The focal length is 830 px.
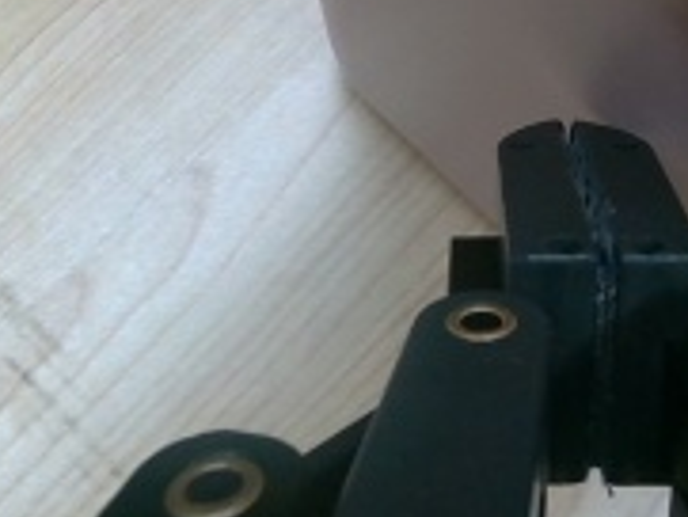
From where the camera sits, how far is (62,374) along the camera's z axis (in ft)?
0.61

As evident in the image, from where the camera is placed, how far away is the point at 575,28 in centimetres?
9.4

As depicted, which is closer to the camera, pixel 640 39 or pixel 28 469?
pixel 640 39

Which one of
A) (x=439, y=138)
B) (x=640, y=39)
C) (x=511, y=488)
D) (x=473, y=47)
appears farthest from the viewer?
(x=439, y=138)

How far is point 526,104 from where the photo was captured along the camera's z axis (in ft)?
0.41

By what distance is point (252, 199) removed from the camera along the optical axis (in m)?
0.19

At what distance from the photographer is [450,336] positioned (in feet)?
0.25

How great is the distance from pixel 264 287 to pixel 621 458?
111mm

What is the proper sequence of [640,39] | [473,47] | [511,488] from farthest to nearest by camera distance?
[473,47]
[640,39]
[511,488]

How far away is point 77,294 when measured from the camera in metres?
0.19

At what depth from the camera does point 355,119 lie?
191 mm

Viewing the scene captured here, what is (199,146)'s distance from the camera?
19.3 centimetres

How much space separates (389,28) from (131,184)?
0.235ft

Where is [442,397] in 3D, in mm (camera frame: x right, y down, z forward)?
(8, 11, 69)

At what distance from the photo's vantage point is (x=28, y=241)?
0.629 feet

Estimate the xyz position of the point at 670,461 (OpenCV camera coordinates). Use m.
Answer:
(0.034, 0.022, 0.083)

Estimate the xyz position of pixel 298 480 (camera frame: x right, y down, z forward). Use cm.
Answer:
(-0.3, 1.7, 6.6)

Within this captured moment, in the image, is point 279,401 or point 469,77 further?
point 279,401

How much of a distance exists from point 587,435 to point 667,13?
4.5 cm

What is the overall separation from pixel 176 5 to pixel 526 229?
0.452 feet

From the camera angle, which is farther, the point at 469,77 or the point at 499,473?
the point at 469,77

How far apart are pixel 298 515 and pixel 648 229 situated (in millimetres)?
46
